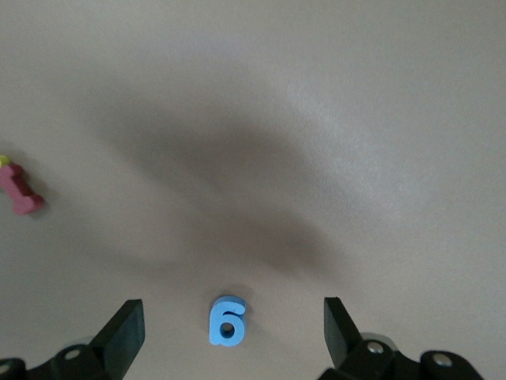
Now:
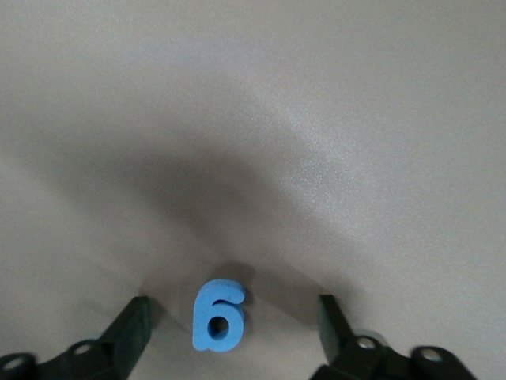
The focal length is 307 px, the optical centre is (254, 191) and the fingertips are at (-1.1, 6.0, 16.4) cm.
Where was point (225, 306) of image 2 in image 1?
[232, 315]
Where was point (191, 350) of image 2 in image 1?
[208, 344]
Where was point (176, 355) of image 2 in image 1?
[198, 347]
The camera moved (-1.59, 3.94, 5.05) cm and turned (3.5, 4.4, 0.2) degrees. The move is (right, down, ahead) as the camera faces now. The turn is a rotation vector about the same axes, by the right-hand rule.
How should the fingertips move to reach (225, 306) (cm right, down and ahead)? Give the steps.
Match in image 1: (232, 315)
Lens distortion: small
Without the rotation = (232, 315) rotated by (-3.5, -4.4, -0.2) degrees = (208, 339)
Shift in y = 339 - 306 = 33 px
Pixels from centre = 339 - 191 = 148 px
Depth = (focal length * move down - pixels from centre * move ahead) / shift = (307 * 3.94 - 148 * 5.05) / 33 = (1209.58 - 747.4) / 33 = 462.18 / 33 = 14.0 cm
Right of the camera = (x - centre x) * depth / focal length = (225 - 254) * 14.0 / 307 = -1.3 cm
Down from the camera = (y - centre y) * depth / focal length = (306 - 191) * 14.0 / 307 = 5.2 cm
Offset = (right, down, depth) - fingertips = (-1.3, 5.2, 14.0) - (-1.1, 6.0, 16.4) = (-0.2, -0.8, -2.4) cm
Between the fingers? yes
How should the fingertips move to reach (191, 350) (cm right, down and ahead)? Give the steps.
Match in image 1: (208, 344)
Lens distortion: small
Without the rotation = (208, 344) rotated by (-3.5, -4.4, -0.2) degrees = (182, 371)
Shift in y = 371 - 350 = 21 px
Pixels from centre = 371 - 191 = 180 px
Depth = (focal length * move down - pixels from centre * move ahead) / shift = (307 * 3.94 - 180 * 5.05) / 21 = (1209.58 - 909) / 21 = 300.58 / 21 = 14.3 cm
Right of the camera = (x - centre x) * depth / focal length = (191 - 254) * 14.3 / 307 = -2.9 cm
Down from the camera = (y - centre y) * depth / focal length = (350 - 191) * 14.3 / 307 = 7.4 cm
Offset = (right, down, depth) - fingertips = (-2.9, 7.4, 14.3) - (-1.1, 6.0, 16.4) = (-1.8, 1.4, -2.1) cm
Between the fingers? maybe
